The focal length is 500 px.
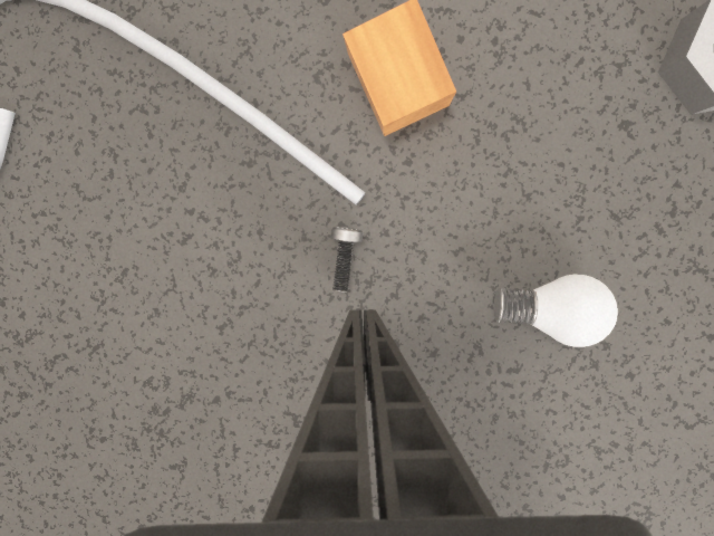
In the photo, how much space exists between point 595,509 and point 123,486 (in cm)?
18.5

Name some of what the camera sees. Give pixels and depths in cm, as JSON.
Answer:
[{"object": "bulb", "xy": [562, 309], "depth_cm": 16.0}, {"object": "bolt", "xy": [344, 255], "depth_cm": 17.7}, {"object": "block", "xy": [399, 67], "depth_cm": 15.8}]

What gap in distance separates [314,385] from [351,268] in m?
0.048

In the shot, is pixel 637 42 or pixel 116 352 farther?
pixel 116 352

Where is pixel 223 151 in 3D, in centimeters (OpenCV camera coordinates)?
(-4.9, -4.3, 18.5)

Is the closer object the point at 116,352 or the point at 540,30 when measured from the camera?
the point at 540,30

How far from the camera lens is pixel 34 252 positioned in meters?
0.194

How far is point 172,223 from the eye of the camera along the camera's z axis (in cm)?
18.9

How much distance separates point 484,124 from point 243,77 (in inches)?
3.50

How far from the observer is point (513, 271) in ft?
0.595

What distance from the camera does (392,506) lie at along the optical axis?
0.085 m

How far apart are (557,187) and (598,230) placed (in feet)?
0.071

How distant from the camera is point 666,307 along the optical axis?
17.9 cm

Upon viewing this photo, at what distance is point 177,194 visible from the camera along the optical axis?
187 millimetres

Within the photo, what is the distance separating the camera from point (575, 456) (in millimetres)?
186

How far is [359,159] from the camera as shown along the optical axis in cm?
18.1

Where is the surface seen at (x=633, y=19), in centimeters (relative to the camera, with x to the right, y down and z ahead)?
(9.5, -8.5, 17.0)
